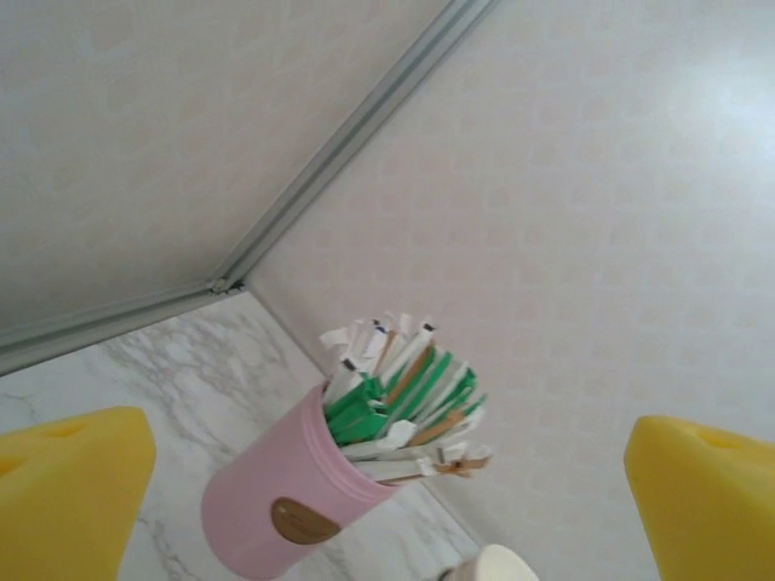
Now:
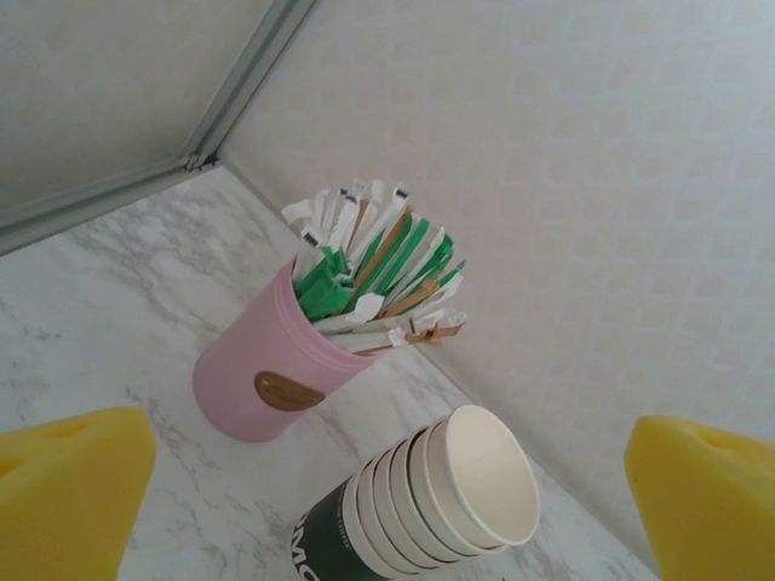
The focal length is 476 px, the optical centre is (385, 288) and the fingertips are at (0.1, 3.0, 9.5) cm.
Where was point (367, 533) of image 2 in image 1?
out of view
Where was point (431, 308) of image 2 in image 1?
[454, 439]
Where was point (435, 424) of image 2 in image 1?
[461, 564]
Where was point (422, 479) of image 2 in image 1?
out of view
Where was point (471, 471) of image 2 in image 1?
out of view
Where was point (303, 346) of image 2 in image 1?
[328, 472]
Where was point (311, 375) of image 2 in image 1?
[332, 504]
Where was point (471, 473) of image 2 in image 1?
out of view
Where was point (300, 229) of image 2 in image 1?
[338, 354]
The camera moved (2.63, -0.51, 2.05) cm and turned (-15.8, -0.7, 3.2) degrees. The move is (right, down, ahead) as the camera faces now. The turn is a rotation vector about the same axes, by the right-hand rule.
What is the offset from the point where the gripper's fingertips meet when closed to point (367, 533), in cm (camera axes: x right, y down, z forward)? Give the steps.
Same point in image 1: out of view, so can't triangulate
Estimated depth ≈ 31.7 cm
Right of the camera ≈ -1.2 cm
Down from the camera ≈ 16.5 cm
Offset = (right, down, depth) − fingertips = (-1.2, 16.5, 31.7) − (0.1, 3.0, 9.5) = (-1.3, 13.5, 22.2) cm
Would closing now pinch that exact spot? no
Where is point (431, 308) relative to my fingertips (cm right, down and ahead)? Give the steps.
Same point in image 1: (454, 439)
Lens distortion: small
With the camera's turn undone = (454, 439) rotated by (15.8, 0.7, -3.2) degrees = (461, 299)
Disparity in x = 461 − 431 = 30 px
Pixels from centre = 461 − 385 = 76 px
Depth = (focal length × move right − pixels from centre × move ahead) ÷ disparity = (476 × 2.63 − 76 × 2.05) ÷ 30 = (1251.88 − 155.8) ÷ 30 = 1096.08 ÷ 30 = 36.5 cm
Right of the camera = (x − centre x) × depth ÷ focal length = (431 − 385) × 36.5 ÷ 476 = 3.5 cm
Down from the camera = (y − centre y) × depth ÷ focal length = (308 − 288) × 36.5 ÷ 476 = 1.5 cm
Offset = (right, down, depth) − fingertips = (3.5, 1.5, 36.5) − (0.1, 3.0, 9.5) = (3.4, -1.5, 27.0) cm
Would closing now pinch that exact spot? no
